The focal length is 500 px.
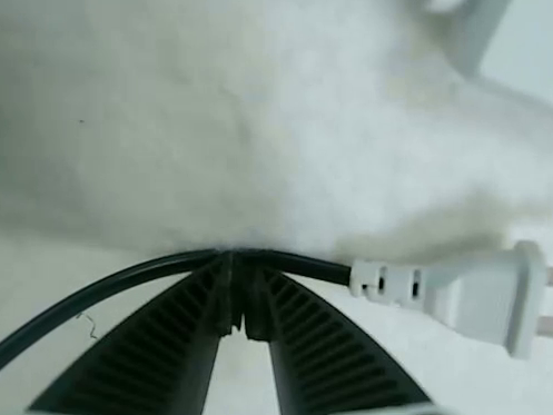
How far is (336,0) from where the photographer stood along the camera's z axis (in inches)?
4.45

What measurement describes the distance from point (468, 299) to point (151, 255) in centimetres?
9.0

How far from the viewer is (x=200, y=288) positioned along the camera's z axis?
0.391ft

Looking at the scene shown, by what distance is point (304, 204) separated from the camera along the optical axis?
13.9cm

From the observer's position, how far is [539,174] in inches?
5.27

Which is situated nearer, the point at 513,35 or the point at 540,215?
the point at 513,35

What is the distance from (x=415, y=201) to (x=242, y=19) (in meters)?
0.066

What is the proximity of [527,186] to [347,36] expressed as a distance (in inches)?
2.53

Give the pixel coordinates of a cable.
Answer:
(108, 293)

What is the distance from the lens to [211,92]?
123 millimetres

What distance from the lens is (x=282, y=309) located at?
111mm

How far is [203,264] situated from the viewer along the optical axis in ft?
0.468

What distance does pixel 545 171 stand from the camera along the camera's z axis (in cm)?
13.4

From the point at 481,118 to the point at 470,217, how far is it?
2.9 centimetres

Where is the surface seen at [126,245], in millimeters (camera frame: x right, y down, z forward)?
(-44, 11, 147)

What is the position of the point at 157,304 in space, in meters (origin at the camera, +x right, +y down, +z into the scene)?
(-0.026, 0.021, 0.110)

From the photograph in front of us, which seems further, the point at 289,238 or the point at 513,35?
the point at 289,238

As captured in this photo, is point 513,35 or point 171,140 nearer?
point 513,35
